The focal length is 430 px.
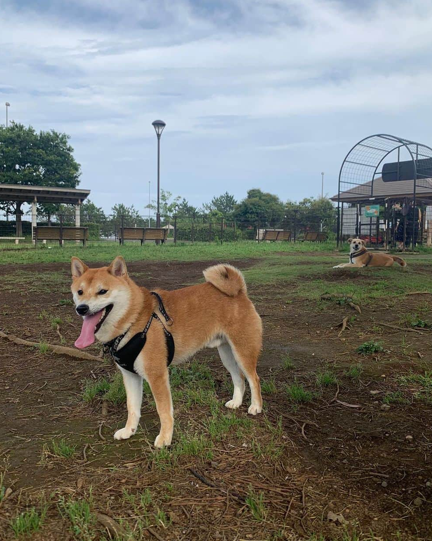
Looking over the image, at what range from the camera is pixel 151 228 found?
84.5 ft

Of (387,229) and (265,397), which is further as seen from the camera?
(387,229)

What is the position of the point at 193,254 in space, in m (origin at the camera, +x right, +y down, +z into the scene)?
(-0.95, -0.71, 18.60)

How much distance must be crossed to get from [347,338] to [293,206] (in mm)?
56759

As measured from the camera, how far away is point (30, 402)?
362 centimetres

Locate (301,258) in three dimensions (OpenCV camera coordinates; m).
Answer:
(3.06, -0.41, 15.35)

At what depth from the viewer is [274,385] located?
3835 millimetres

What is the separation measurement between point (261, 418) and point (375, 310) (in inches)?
153

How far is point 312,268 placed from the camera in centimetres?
1115

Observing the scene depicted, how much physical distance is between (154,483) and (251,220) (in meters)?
35.0

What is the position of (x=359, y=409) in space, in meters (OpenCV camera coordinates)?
(1.12, 1.08, 3.35)

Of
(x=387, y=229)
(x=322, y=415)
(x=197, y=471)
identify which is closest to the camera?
(x=197, y=471)

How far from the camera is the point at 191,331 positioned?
324cm

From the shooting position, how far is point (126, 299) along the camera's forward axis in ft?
10.1

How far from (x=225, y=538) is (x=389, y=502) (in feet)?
2.86

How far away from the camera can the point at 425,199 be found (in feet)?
81.4

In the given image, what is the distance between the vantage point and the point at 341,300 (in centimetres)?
678

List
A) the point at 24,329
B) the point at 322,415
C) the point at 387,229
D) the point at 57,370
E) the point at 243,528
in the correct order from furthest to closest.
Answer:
the point at 387,229, the point at 24,329, the point at 57,370, the point at 322,415, the point at 243,528

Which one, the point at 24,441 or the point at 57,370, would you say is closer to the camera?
the point at 24,441

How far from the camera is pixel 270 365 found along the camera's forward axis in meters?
4.42

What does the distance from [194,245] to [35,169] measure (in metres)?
24.0

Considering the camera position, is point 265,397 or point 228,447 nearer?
point 228,447

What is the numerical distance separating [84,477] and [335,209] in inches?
1450
